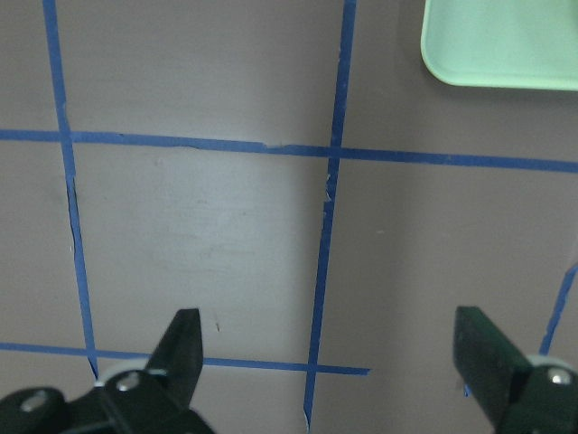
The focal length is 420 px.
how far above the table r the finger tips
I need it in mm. 234
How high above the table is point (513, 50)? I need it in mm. 0
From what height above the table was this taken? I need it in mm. 371
